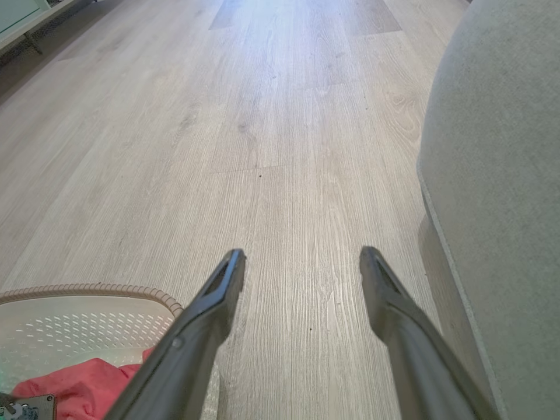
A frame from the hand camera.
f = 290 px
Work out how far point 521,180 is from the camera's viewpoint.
6.8 in
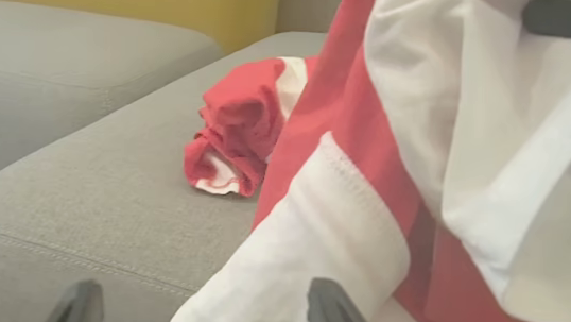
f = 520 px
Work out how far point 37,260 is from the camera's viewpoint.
18.3 in
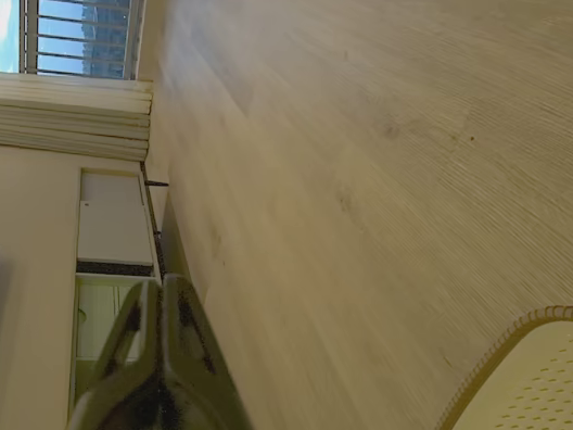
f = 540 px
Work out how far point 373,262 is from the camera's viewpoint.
39.8 in
